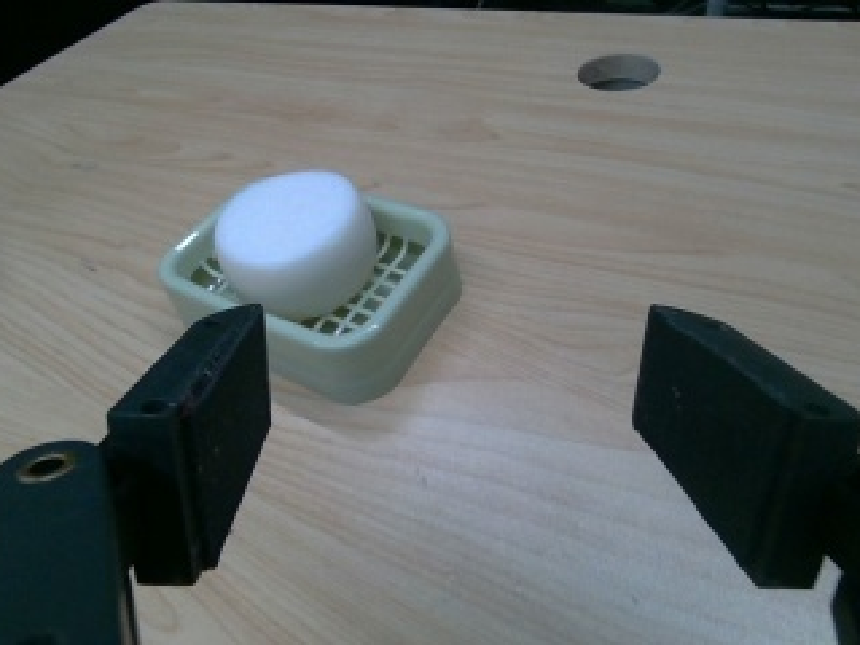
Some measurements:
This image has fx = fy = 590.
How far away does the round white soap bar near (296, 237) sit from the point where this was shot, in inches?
9.0 in.
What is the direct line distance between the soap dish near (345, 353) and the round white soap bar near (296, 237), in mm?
It comes to 51 mm.
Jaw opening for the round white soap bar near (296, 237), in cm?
I'd say 6.3 cm.
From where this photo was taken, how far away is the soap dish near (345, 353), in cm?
It's about 21.3 cm away.
